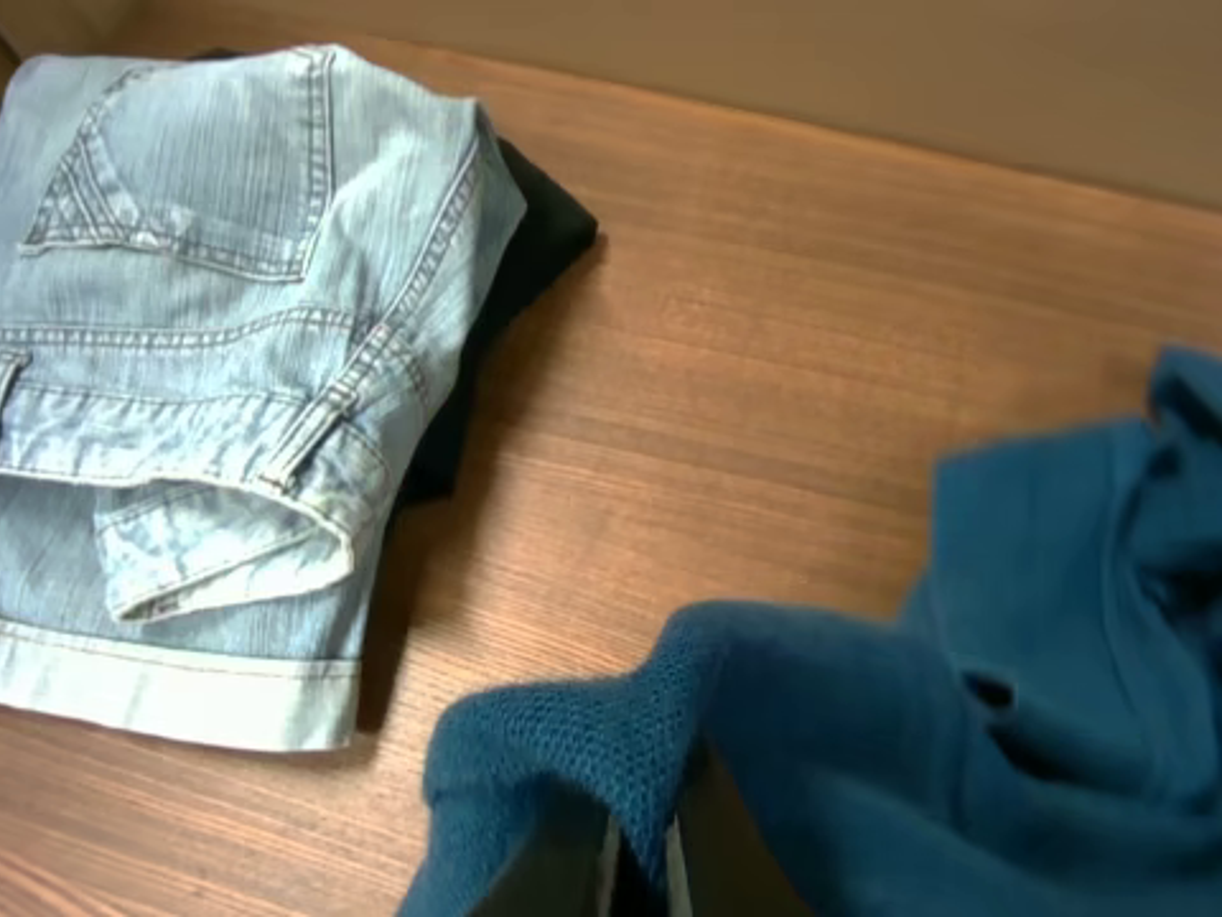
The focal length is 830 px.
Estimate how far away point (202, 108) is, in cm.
35.4
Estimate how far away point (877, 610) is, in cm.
36.5
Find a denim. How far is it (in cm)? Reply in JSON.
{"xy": [248, 215], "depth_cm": 36.1}
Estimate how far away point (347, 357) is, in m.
0.33
